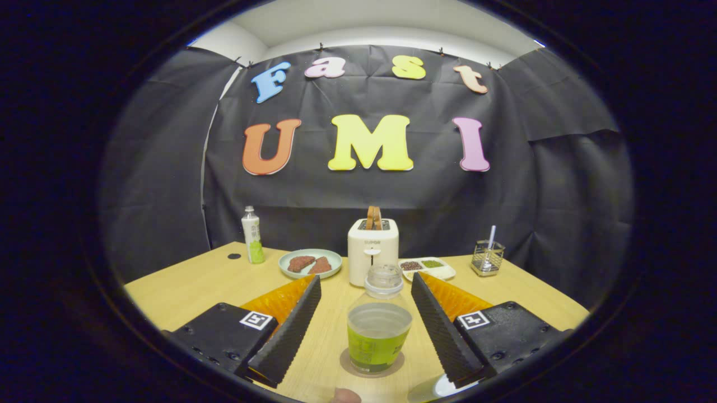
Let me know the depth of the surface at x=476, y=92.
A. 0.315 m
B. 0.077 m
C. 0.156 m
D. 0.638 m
D
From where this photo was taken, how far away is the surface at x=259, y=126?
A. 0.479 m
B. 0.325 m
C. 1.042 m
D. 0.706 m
D
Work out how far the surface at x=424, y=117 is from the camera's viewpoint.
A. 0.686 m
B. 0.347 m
A
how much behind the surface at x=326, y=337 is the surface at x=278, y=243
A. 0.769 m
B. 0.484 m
B
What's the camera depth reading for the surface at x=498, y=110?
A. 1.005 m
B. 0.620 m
B
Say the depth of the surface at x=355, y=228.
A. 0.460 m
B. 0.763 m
A
